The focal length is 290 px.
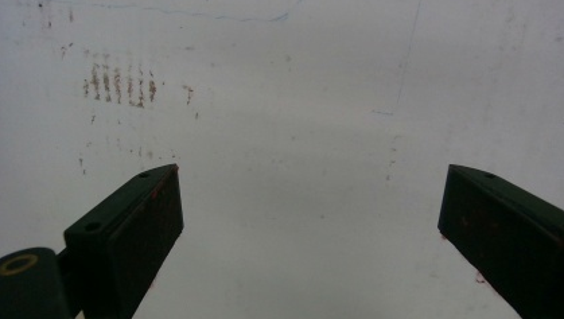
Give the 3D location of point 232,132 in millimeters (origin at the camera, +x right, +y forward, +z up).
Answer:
(-37, 216, 20)

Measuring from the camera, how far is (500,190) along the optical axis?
7.4cm

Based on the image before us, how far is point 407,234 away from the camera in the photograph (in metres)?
0.203

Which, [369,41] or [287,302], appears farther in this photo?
[287,302]

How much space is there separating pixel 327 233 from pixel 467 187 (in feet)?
0.473

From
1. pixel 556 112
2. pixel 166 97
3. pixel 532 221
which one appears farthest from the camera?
pixel 166 97

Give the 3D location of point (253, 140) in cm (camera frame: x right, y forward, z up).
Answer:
(-2.1, 21.4, 1.4)

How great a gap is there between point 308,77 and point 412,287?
0.547ft

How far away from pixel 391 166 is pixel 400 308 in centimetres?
11.0

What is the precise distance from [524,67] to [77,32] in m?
0.310

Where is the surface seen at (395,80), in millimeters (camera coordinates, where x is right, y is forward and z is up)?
(71, 184, 50)

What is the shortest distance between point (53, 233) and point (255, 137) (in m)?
0.230

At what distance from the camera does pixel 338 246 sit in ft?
0.712

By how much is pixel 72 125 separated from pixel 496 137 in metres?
0.319

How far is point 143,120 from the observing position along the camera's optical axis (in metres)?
0.231

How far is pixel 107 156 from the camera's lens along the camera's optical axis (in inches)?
9.72

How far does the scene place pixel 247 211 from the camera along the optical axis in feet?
0.748

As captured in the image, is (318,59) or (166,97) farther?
(166,97)

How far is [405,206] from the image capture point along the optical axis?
199mm

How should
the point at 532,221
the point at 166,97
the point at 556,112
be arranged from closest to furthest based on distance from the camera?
the point at 532,221 → the point at 556,112 → the point at 166,97

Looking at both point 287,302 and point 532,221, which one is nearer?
point 532,221

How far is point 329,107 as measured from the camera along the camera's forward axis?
19.7cm

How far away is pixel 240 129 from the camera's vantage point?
214mm
